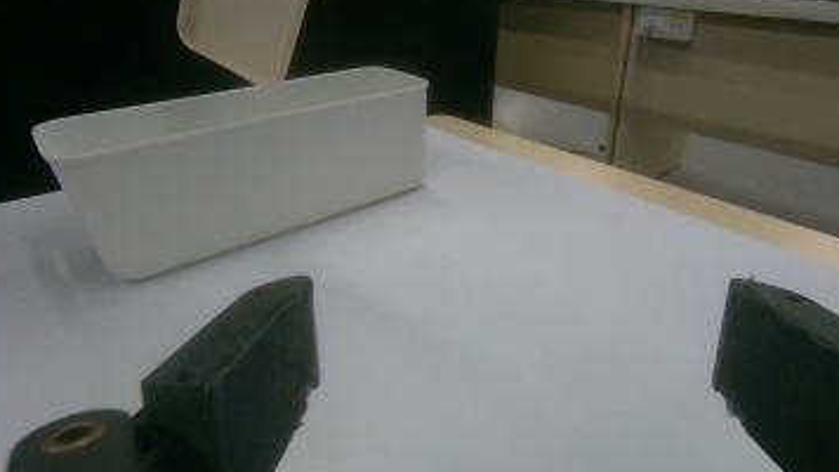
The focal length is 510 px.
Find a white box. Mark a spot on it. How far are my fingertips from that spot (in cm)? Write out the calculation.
Where the fingertips would meet: pixel (508, 298), depth ≈ 11.2 cm
White box: pixel (234, 164), depth ≈ 35.4 cm
Forward = object depth - fingertip depth = 35.4 - 11.2 = 24.2 cm
Right of the fingertips ≈ -17.1 cm
Down from the fingertips ≈ -7.9 cm
Distance = √(forward² + right² + down²) = √(24.2² + (-17.1)² + (-7.9)²) = 30.7 cm
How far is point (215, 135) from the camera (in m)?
0.338
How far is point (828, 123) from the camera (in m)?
1.410
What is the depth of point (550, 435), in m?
0.243
